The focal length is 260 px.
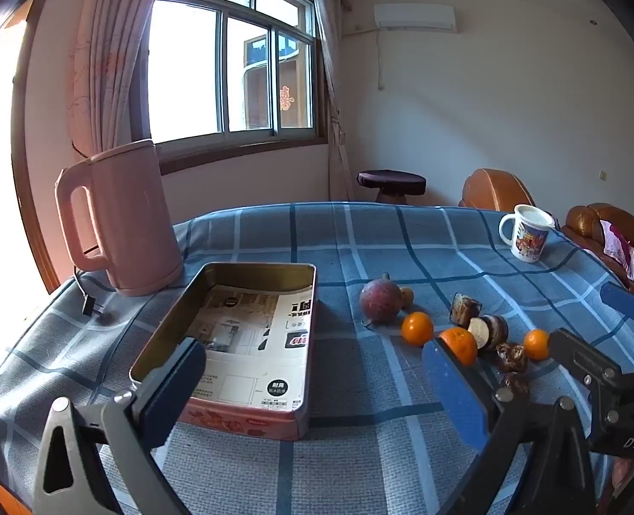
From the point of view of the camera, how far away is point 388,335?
268 mm

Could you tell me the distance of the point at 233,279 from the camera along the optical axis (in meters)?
0.336

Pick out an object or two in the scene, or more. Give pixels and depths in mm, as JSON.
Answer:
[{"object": "pink kettle", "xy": [120, 217], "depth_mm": 291}, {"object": "open pink tin box", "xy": [253, 349], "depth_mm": 252}]

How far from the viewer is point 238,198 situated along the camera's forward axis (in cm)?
148.0

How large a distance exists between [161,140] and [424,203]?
232.2cm

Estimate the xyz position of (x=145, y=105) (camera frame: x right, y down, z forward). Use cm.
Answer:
(-74.2, -67.1, 80.8)

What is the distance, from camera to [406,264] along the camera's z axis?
1.352 feet

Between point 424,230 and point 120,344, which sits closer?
point 120,344

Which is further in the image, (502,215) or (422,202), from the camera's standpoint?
(422,202)

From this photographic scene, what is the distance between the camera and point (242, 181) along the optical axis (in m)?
1.479

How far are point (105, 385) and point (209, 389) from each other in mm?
125

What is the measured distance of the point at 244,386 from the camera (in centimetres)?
21.1

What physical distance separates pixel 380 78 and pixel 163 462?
282.7 cm

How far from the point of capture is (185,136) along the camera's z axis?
114.2cm

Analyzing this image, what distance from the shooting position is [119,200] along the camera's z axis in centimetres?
28.2

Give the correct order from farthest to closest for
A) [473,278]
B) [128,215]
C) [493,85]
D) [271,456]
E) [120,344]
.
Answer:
1. [493,85]
2. [473,278]
3. [128,215]
4. [120,344]
5. [271,456]

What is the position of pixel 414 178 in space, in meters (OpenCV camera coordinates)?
(0.824, -0.671, 2.038)

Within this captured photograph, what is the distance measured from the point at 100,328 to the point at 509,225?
764 mm
